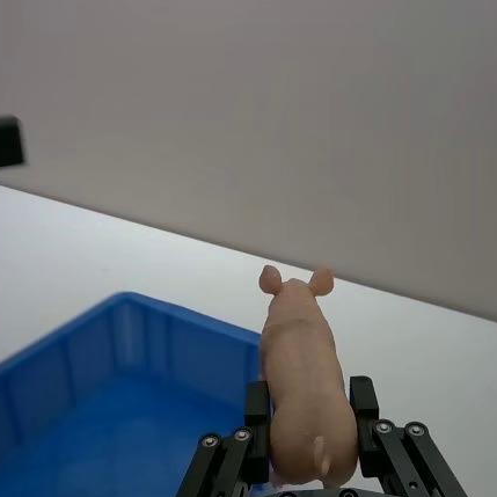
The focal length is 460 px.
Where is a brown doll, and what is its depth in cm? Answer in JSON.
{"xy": [313, 428], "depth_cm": 14.7}
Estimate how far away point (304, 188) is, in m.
0.58
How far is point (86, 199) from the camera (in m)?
0.71
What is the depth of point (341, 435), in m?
0.14
